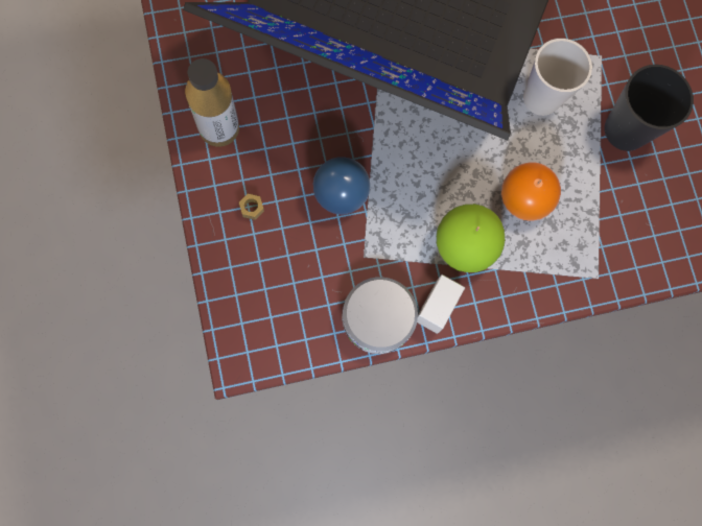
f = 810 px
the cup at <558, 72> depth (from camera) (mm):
988
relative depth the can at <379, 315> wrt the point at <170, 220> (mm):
-877
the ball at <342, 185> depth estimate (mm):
910
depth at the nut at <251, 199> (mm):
961
